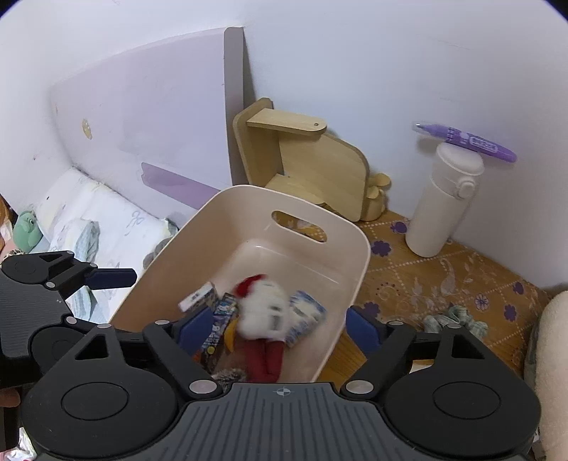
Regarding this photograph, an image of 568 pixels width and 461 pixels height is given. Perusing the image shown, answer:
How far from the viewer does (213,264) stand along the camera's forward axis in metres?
0.358

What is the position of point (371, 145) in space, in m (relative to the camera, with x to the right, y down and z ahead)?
(0.127, -0.148, 0.346)

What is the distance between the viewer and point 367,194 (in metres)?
0.351

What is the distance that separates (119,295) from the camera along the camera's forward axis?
0.690 m

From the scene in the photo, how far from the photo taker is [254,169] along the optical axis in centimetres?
41.7

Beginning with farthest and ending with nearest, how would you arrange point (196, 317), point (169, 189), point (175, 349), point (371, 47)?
point (169, 189), point (371, 47), point (196, 317), point (175, 349)

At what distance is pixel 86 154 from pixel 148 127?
0.685 m

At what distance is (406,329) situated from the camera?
0.087 m

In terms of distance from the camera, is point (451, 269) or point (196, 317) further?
point (451, 269)

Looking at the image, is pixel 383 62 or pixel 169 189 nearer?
pixel 383 62

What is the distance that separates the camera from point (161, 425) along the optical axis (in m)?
0.041

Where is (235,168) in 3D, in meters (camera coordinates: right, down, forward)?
(-0.078, -0.133, 0.423)

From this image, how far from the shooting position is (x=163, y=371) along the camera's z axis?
65mm

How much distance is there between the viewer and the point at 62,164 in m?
1.119

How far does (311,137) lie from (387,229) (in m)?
0.184

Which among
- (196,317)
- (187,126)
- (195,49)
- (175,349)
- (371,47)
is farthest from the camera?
(187,126)

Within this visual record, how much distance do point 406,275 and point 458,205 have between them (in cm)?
12.9

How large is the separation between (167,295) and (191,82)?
0.323 meters

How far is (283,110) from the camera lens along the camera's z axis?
1.253 ft

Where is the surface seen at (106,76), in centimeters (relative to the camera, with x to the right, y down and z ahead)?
(-44.0, -43.2, 44.2)

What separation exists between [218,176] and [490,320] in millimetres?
502

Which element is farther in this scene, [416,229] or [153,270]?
[416,229]

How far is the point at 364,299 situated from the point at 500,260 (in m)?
0.254
